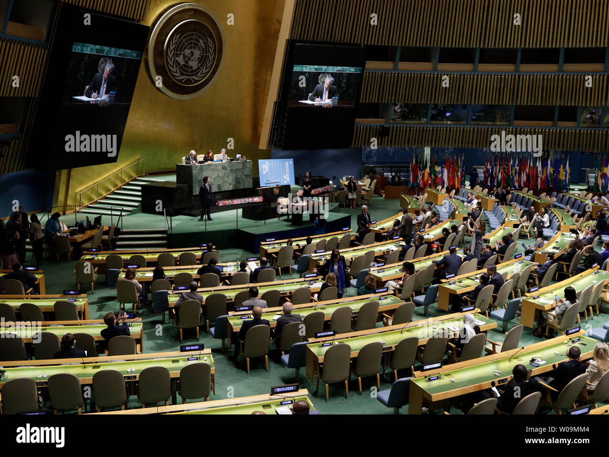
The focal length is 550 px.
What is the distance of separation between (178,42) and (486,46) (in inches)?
518

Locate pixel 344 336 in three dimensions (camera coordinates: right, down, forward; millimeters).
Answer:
(591, 1587, 8166)

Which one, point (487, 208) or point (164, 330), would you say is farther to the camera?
point (487, 208)

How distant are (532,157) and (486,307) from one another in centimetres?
1840

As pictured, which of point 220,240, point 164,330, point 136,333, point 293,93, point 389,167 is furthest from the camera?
point 389,167

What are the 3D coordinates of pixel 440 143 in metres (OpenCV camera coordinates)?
(6.45, -4.04, 26.27)

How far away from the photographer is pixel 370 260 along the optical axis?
43.3 ft

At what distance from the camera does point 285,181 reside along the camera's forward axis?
19967 millimetres

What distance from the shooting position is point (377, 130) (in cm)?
2584

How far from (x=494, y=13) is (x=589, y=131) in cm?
705

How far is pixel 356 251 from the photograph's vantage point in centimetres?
1363

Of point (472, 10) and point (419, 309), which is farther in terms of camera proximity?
point (472, 10)

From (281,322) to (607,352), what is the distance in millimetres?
4490

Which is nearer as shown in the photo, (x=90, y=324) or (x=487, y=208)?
(x=90, y=324)

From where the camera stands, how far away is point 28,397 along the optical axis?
6.28 meters

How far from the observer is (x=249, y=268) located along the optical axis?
12.1 metres

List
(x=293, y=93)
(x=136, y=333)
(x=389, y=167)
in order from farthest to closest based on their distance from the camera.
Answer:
(x=389, y=167) > (x=293, y=93) > (x=136, y=333)

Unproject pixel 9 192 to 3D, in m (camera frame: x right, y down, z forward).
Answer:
(-8.96, -1.08, 16.82)

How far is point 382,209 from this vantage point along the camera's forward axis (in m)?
23.5

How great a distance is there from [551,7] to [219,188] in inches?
641

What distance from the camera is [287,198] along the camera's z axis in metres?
18.3

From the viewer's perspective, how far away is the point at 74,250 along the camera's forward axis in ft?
50.2

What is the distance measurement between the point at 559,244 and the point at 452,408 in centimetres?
891
